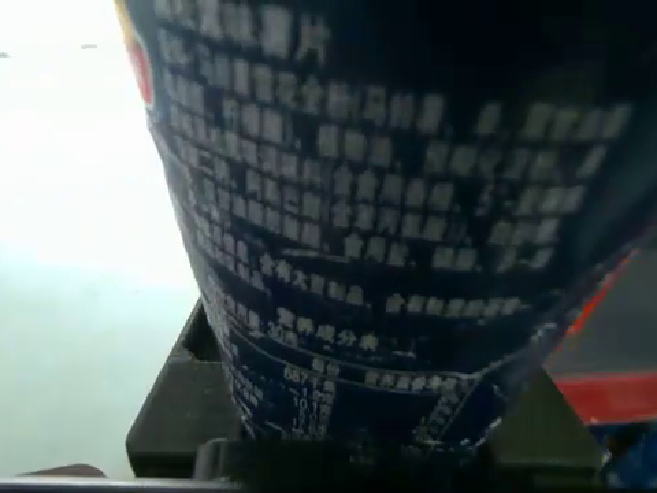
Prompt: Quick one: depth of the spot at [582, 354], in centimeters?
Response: 42.9

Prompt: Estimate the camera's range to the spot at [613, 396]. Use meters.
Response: 0.416

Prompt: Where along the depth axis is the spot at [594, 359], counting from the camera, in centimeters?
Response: 42.6

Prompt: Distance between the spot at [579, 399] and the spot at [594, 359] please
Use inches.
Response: 1.7

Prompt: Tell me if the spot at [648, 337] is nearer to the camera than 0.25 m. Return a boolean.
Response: false

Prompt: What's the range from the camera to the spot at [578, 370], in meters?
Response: 0.414

